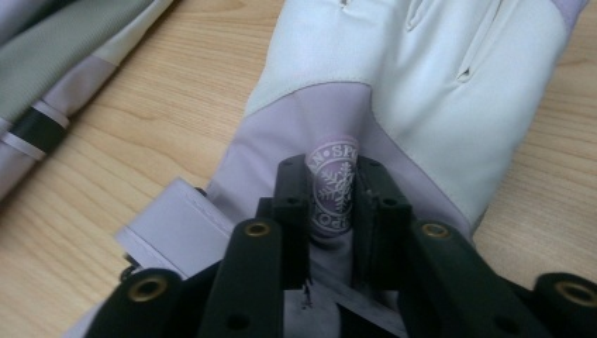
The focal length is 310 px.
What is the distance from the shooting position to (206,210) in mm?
91

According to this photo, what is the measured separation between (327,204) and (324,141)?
1.9cm

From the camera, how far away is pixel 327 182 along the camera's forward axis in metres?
0.091

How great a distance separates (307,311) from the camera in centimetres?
7.8

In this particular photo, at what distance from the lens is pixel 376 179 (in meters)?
0.085

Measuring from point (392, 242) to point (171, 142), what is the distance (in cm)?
12.5

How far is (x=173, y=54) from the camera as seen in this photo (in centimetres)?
18.7

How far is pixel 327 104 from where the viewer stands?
9.5 centimetres

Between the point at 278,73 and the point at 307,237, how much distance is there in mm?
61

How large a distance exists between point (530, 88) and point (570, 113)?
0.168 ft

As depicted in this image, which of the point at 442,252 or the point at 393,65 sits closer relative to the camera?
the point at 442,252

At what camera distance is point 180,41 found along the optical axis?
7.54 inches

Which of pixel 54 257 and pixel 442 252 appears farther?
pixel 54 257

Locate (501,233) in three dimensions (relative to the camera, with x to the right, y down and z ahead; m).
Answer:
(0.074, 0.023, 0.110)

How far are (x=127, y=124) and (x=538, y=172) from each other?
0.196 metres

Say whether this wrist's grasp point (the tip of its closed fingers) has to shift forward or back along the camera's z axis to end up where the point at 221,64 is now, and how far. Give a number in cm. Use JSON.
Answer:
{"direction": "forward", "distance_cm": 6.4}

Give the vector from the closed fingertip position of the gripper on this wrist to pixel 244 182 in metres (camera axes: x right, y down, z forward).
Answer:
(-0.029, -0.001, 0.001)

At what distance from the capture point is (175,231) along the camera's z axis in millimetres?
87

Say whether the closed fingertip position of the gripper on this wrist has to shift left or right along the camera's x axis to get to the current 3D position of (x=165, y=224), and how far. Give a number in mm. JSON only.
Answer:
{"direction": "left", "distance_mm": 47}

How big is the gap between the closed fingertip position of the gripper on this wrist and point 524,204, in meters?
0.076

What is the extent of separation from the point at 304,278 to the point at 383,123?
5.5 cm

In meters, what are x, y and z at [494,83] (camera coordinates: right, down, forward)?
(0.062, -0.027, 0.096)

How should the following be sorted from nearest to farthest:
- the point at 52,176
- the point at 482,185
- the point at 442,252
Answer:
1. the point at 442,252
2. the point at 482,185
3. the point at 52,176

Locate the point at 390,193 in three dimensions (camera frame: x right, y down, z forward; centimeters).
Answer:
(2.4, 0.6, 7.8)

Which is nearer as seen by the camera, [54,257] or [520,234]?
[520,234]

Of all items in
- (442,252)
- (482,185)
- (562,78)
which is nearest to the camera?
(442,252)

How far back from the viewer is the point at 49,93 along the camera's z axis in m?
0.156
